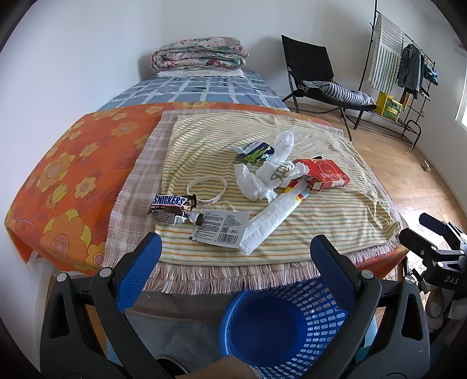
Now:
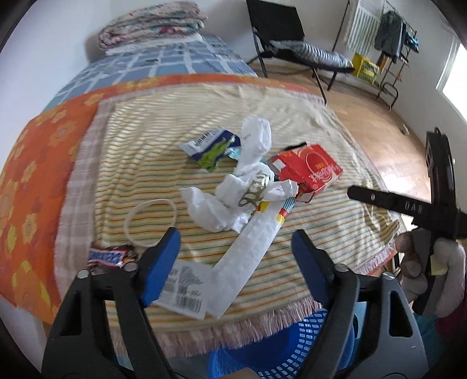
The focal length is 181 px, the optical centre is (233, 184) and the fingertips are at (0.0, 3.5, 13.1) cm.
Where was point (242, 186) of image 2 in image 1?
[274, 166]
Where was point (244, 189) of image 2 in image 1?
[275, 168]
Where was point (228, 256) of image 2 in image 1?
[260, 214]
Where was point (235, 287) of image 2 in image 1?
[262, 233]
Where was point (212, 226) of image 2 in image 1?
[252, 193]
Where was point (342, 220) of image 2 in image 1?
[347, 212]
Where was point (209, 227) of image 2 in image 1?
[249, 195]
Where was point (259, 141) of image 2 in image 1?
[286, 140]
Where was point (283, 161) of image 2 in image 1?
[302, 163]
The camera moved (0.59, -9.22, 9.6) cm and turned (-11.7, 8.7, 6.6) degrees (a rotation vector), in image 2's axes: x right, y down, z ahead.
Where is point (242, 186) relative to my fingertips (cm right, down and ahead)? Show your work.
Same point in image 1: (274, 166)
Lens distortion: small
Without the rotation = (274, 166) rotated by (11.7, -8.7, -6.6) degrees = (242, 125)
Disparity in y = 125 − 186 = -61 px
Pixels from centre = 125 − 184 = -59 px
Depth = (focal length × move down − pixels from centre × move ahead) ÷ disparity = (181 × (-9.22) − (-59) × 9.6) ÷ (-61) = (-1668.82 − (-566.4)) ÷ (-61) = -1102.42 ÷ (-61) = 18.1 cm
Right of the camera = (x − centre x) × depth ÷ focal length = (242 − 233) × 18.1 ÷ 181 = 0.9 cm
Down from the camera = (y − centre y) × depth ÷ focal length = (186 − 184) × 18.1 ÷ 181 = 0.2 cm
Offset = (right, down, depth) − fingertips = (0.9, 0.2, 18.1) − (0.0, 3.5, 13.1) = (0.9, -3.3, 5.0) cm
Between the fingers? no
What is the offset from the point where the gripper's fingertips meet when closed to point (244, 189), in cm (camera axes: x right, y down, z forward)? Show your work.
Same point in image 1: (275, 168)
Lens distortion: small
Without the rotation = (275, 168) rotated by (11.7, -8.7, -6.6) degrees = (244, 127)
Disparity in y = 127 − 189 = -62 px
Pixels from centre = 127 − 184 = -57 px
Depth = (focal length × move down − pixels from centre × move ahead) ÷ disparity = (181 × (-9.22) − (-57) × 9.6) ÷ (-62) = (-1668.82 − (-547.2)) ÷ (-62) = -1121.62 ÷ (-62) = 18.1 cm
Right of the camera = (x − centre x) × depth ÷ focal length = (244 − 233) × 18.1 ÷ 181 = 1.1 cm
Down from the camera = (y − centre y) × depth ÷ focal length = (189 − 184) × 18.1 ÷ 181 = 0.5 cm
Offset = (right, down, depth) − fingertips = (1.1, 0.5, 18.1) − (0.0, 3.5, 13.1) = (1.1, -3.0, 5.0) cm
Between the fingers? no
